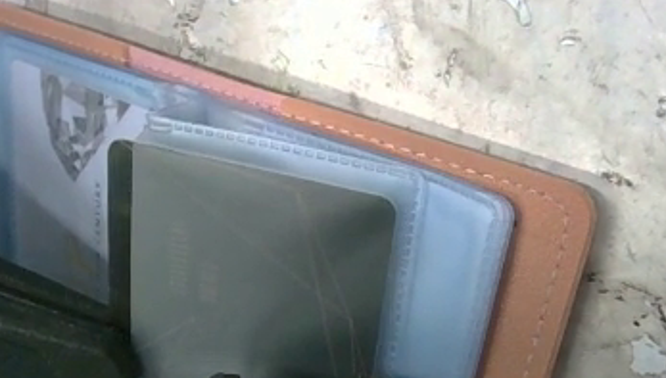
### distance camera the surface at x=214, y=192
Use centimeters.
15.3 centimeters

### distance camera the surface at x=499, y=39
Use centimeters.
13.1 centimeters

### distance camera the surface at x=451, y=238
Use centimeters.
13.4 centimeters

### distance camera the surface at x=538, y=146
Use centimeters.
12.9 centimeters

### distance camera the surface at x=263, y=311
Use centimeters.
15.4 centimeters

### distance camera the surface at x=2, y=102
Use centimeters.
20.0 centimeters

